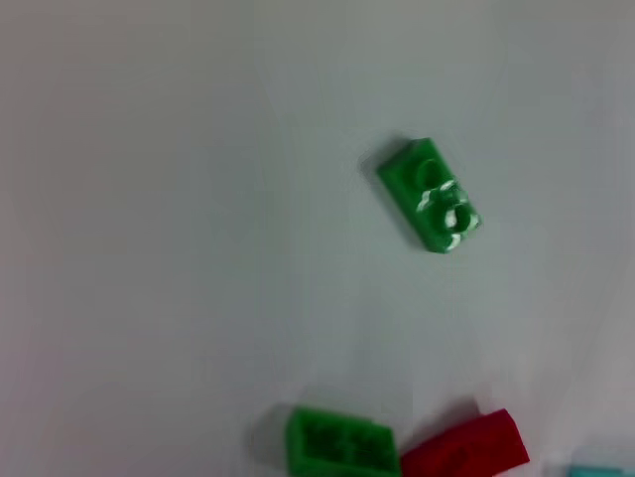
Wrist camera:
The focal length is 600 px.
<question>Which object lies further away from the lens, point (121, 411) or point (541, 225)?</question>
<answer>point (541, 225)</answer>
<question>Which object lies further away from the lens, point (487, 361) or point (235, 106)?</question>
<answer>point (487, 361)</answer>
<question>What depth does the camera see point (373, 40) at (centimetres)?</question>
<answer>17.0 centimetres</answer>
